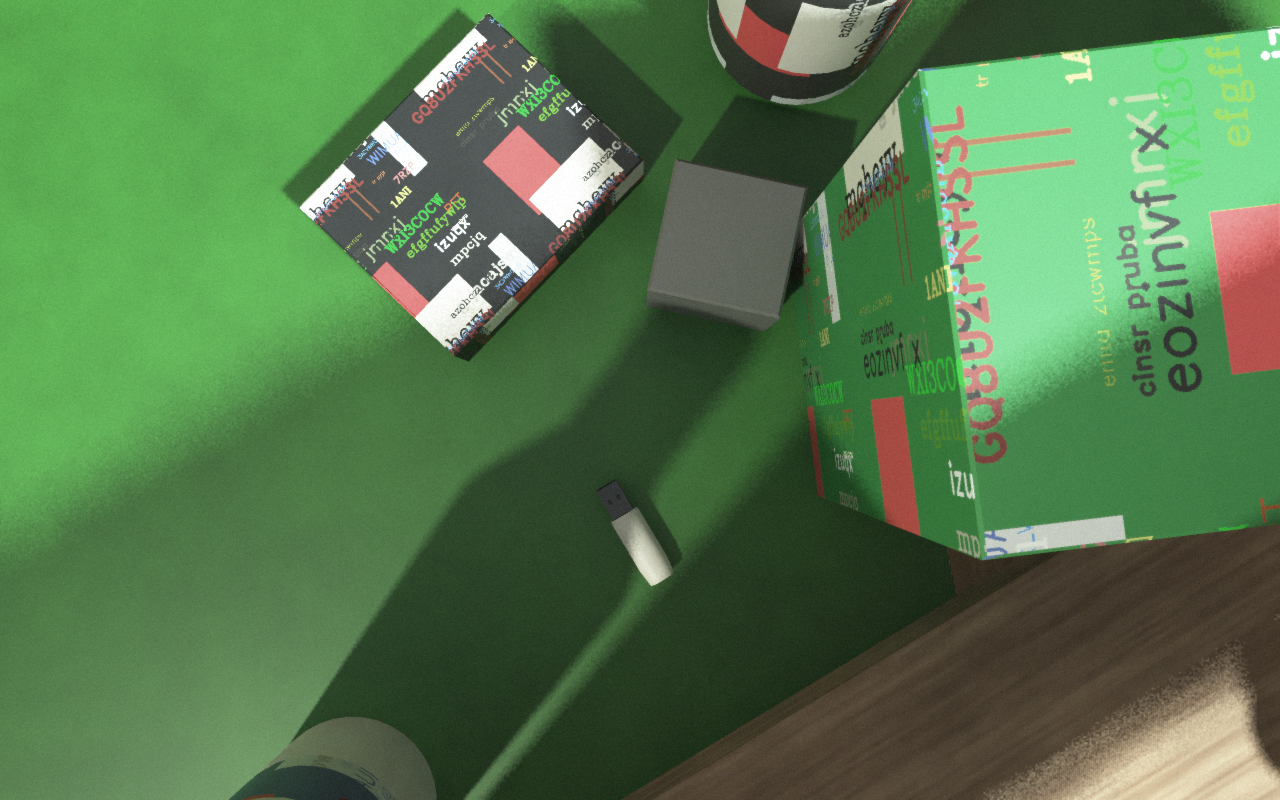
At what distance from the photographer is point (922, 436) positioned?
8.17 inches

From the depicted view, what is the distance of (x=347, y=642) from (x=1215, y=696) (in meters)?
0.299

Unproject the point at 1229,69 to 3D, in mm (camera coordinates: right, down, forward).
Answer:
(110, -62, 181)

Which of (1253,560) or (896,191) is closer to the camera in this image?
(896,191)

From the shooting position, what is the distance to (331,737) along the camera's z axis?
0.321 m

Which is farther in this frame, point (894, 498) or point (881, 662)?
point (881, 662)

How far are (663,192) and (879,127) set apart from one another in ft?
0.474

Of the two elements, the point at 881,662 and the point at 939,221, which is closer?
the point at 939,221

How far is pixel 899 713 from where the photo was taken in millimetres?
326

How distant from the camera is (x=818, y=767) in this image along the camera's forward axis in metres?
0.325

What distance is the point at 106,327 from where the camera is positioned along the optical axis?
0.348 metres

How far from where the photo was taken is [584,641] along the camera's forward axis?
0.345m

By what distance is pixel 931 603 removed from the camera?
34.5 centimetres

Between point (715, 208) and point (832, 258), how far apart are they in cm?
4.8

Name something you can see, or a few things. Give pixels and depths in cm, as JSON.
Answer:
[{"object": "box", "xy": [1054, 300], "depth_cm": 18.0}, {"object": "plug", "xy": [635, 534], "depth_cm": 33.6}]

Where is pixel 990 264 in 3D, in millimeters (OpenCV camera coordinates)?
(65, -25, 180)

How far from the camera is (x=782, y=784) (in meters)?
0.325

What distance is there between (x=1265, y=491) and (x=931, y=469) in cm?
6.0
